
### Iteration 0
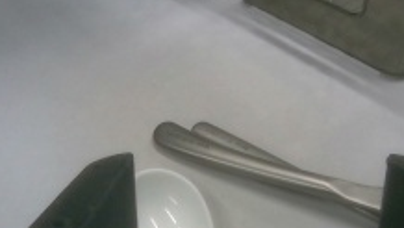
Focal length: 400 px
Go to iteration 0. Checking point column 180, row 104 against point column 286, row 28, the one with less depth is point column 180, row 104.
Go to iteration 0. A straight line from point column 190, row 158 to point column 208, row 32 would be 0.12 meters long.

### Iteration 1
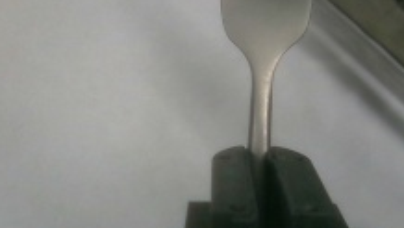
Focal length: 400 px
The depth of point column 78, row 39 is 0.17 meters.
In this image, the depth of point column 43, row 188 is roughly 0.16 meters.
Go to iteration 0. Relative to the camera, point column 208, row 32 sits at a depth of 0.31 meters.
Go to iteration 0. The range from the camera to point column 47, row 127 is 0.26 meters.
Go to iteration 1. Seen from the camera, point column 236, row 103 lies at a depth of 0.17 meters.
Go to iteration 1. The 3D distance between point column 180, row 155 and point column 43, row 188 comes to 0.06 meters.
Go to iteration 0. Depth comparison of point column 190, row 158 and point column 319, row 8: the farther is point column 319, row 8.
